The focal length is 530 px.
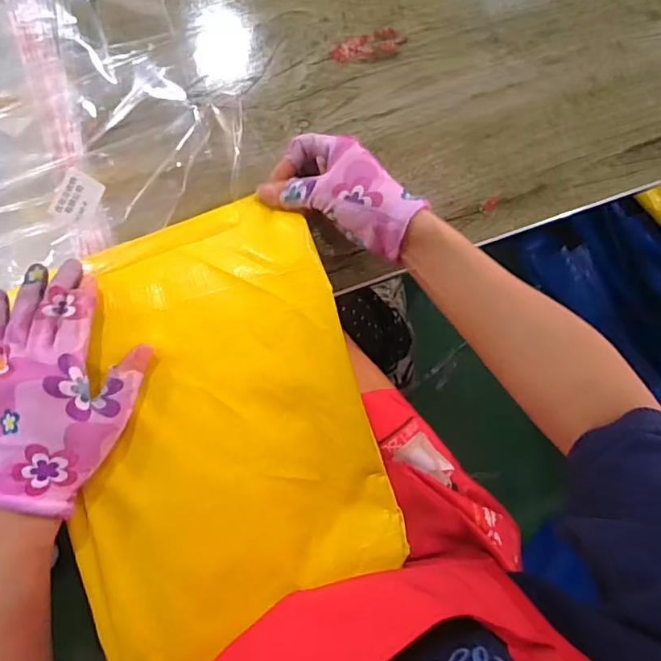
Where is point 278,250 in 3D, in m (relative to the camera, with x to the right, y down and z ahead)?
(-0.040, -0.061, 0.401)

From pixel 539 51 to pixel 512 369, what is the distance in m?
0.327

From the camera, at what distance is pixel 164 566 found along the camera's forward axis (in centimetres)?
36.3

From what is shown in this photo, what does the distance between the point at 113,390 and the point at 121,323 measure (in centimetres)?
5.3

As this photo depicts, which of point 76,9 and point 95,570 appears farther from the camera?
point 76,9

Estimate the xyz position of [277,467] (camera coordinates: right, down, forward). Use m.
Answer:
(-0.039, 0.099, 0.383)

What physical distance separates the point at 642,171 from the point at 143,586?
1.813 ft

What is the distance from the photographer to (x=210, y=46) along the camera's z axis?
0.486 m

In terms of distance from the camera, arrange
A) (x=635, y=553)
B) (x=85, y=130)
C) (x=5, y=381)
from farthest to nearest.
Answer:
(x=85, y=130), (x=5, y=381), (x=635, y=553)

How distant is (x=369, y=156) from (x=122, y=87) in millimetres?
249

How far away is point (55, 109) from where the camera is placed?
0.469 metres

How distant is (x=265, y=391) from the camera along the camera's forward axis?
1.263ft

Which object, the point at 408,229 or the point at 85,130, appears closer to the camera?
the point at 408,229

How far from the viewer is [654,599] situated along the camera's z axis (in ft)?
0.846

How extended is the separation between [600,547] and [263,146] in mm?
402

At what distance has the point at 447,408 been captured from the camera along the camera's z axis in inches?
37.57

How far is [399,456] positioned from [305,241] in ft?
0.726

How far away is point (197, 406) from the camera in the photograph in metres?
0.374

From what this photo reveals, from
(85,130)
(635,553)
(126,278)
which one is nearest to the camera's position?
(635,553)

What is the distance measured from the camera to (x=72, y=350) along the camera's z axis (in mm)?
345

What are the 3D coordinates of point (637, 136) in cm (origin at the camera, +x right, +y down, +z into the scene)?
(29.1, -18.5, 51.0)

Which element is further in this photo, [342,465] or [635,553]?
[342,465]

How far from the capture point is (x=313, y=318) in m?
0.395
